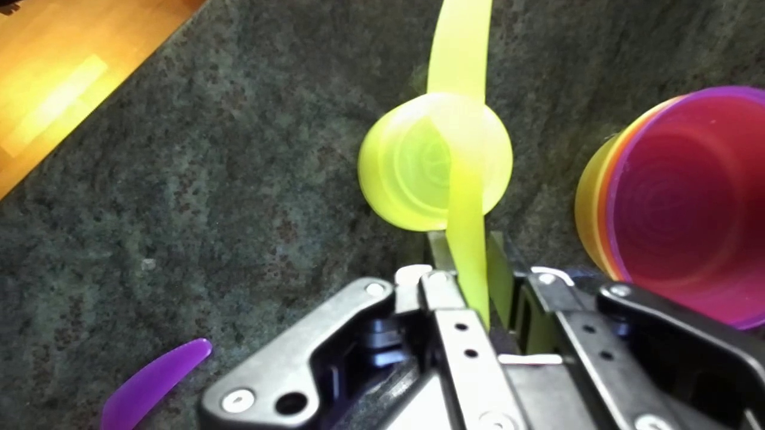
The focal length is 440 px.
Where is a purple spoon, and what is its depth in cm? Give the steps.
Pixel: (149, 383)
Edge pixels: (140, 370), (164, 395)
Size in pixels = sqrt((164 - 140)^2 + (395 - 370)^2) = 35 px
Real size ≈ 2.1 cm
Distance = focal length * real size / size in pixels = 440 * 2.1 / 35 = 26.4 cm
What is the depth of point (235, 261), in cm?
26.1
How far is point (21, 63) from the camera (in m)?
1.105
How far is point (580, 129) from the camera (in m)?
0.267
